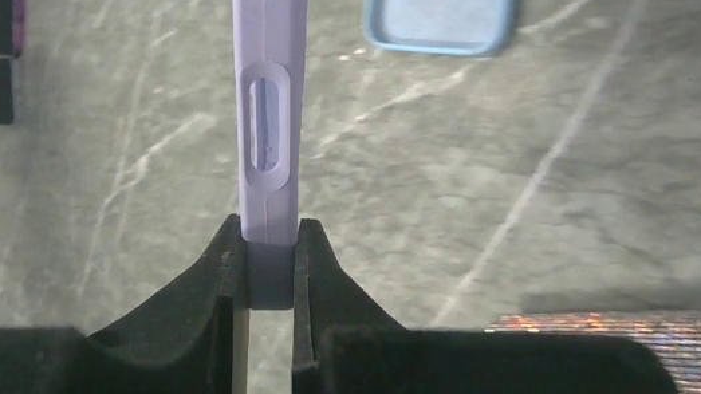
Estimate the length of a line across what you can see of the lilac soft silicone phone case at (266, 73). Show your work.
True span ~ 1.2 cm
Edges: (236, 73), (303, 73)
Apparent span = 303 - 236 = 67 px
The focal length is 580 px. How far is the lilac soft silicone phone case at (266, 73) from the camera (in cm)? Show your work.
Distance = focal length * true span / apparent span = 580 * 1.2 / 67 = 10.4 cm
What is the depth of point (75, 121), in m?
0.523
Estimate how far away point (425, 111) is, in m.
0.301
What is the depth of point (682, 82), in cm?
22.9
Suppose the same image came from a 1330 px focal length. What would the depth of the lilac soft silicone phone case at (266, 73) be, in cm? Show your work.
Distance = focal length * true span / apparent span = 1330 * 1.2 / 67 = 23.8 cm
